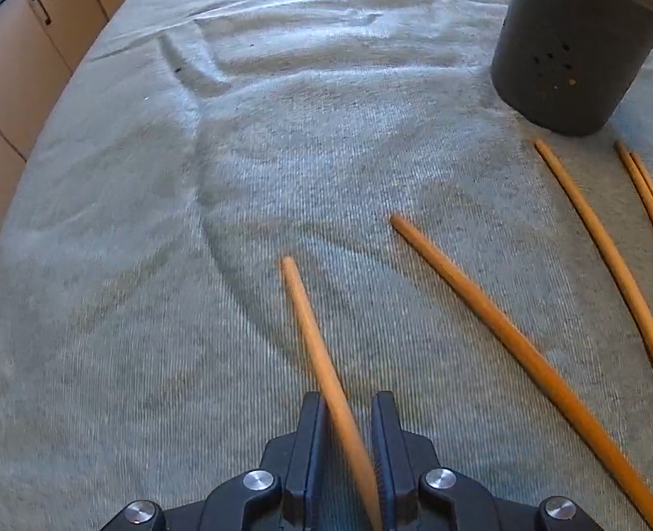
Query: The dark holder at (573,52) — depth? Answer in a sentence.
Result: The range from the camera to the dark holder at (573,52) is 5.0 inches.
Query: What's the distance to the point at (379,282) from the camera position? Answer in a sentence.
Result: In this image, the depth of the point at (379,282) is roughly 5.6 inches.
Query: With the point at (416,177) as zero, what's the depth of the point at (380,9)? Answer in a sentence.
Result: The depth of the point at (380,9) exceeds that of the point at (416,177) by 2.7 inches.
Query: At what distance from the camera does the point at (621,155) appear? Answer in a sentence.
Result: Seen from the camera, the point at (621,155) lies at a depth of 6.4 inches.
